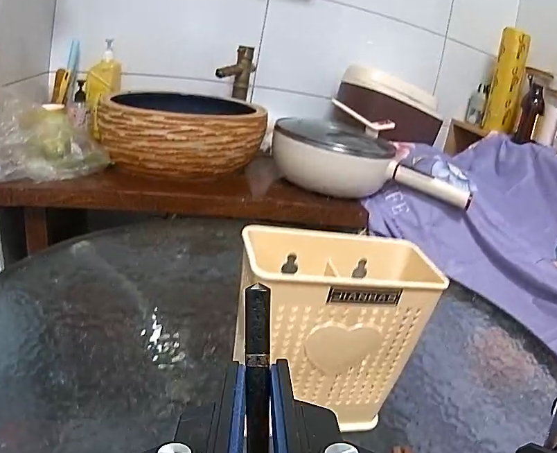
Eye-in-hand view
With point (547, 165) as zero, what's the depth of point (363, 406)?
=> Around -0.625 metres, I think.
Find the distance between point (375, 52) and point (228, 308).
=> About 1.028 metres apart.
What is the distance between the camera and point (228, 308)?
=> About 0.483 metres from the camera.
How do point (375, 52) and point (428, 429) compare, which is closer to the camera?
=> Point (428, 429) is closer to the camera.
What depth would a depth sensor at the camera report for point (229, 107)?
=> It's 1.060 metres away.
